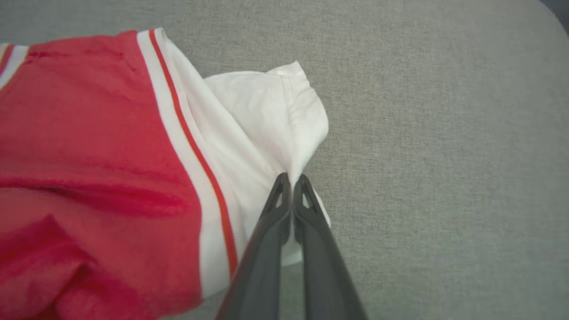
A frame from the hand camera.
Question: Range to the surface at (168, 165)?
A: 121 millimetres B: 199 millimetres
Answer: A

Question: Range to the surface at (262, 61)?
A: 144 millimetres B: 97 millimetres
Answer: A

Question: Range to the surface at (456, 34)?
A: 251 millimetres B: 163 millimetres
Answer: B

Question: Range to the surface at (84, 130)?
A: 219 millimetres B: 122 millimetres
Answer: B

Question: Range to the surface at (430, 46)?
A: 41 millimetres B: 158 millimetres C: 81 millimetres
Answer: B

